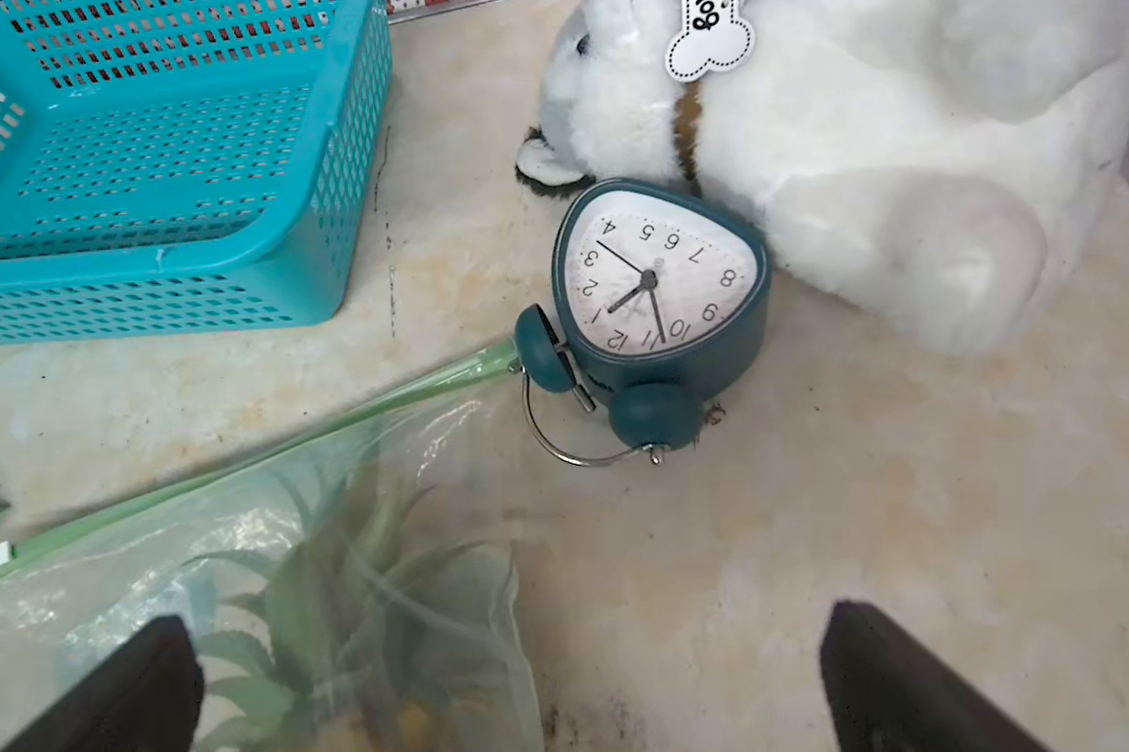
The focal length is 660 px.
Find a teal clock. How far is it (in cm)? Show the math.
Location: (664, 266)
Edge pixels: (553, 293), (736, 378)
Span in pixels = √((736 - 553)² + (378 - 293)²) = 202 px
Physical span ≈ 8.2 cm
Distance from the camera = focal length × physical span / span in pixels = 660 × 8.2 / 202 = 26.8 cm
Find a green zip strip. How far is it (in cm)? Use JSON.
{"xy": [494, 359], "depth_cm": 31.6}
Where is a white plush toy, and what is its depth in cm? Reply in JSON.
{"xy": [911, 132], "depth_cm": 22.4}
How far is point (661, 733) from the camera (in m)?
0.228
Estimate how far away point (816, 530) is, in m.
0.251
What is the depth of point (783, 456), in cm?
26.7
